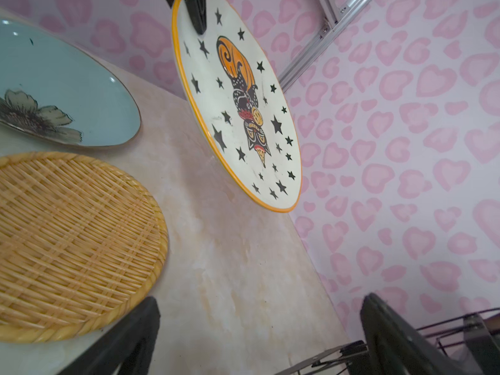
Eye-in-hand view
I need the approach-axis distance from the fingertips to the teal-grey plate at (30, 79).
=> To be level with the teal-grey plate at (30, 79), the gripper must still advance 23.9cm.
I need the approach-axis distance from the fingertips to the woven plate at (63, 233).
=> To be level with the woven plate at (63, 233), the gripper must still advance 10.8cm.
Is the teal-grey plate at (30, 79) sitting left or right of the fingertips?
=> Measured against the claw, the teal-grey plate at (30, 79) lies left.
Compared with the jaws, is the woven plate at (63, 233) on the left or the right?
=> Relative to the end effector, the woven plate at (63, 233) falls on the left.
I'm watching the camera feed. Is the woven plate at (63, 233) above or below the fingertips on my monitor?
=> In the photo, the woven plate at (63, 233) is above the fingertips.
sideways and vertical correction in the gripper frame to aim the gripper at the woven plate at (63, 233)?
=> The sideways and vertical offset from the gripper's axis to the woven plate at (63, 233) is 19.0cm to the left and 4.6cm down.
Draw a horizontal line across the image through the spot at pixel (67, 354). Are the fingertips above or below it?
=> In the image, the fingertips are above the spot at pixel (67, 354).
